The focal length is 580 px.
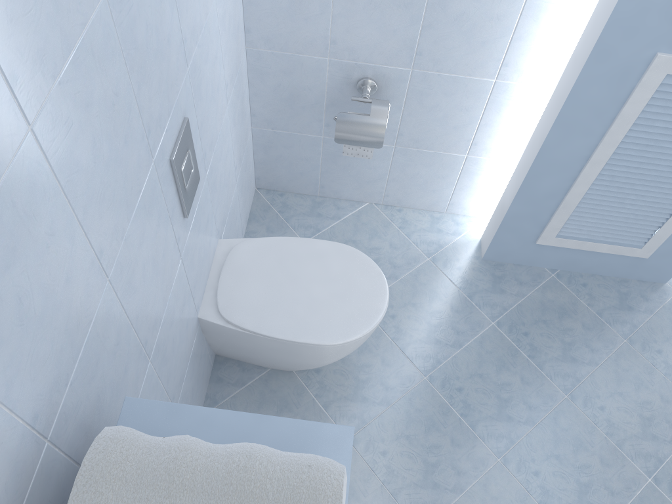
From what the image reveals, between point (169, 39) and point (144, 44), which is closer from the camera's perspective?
point (144, 44)

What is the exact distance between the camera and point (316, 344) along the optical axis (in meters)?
1.55

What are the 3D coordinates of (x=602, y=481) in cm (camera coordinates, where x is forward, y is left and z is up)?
(179, -82, -70)

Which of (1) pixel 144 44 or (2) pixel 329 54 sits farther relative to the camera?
(2) pixel 329 54

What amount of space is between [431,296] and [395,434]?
517 millimetres

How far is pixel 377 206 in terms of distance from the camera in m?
2.30

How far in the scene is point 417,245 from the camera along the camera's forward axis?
2214 mm

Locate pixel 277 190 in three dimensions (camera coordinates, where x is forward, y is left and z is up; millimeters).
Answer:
(2310, 233, 244)

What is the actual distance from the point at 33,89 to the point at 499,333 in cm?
173

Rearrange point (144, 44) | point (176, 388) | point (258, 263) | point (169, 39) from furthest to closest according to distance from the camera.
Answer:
point (258, 263)
point (176, 388)
point (169, 39)
point (144, 44)

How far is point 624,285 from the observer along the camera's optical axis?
7.16 feet

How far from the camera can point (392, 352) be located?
1.97m

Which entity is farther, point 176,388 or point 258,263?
point 258,263

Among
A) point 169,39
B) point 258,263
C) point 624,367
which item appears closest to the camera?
point 169,39

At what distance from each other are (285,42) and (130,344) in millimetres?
1049

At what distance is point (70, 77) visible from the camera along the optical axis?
0.71 m

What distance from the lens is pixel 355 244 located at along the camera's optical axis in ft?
7.20

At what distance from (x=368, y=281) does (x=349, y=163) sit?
616 millimetres

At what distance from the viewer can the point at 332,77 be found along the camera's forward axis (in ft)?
5.93

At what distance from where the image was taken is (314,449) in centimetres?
88

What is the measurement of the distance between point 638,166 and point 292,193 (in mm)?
1219

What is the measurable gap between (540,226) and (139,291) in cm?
141

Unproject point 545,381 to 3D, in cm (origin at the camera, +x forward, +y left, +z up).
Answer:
(195, -70, -43)
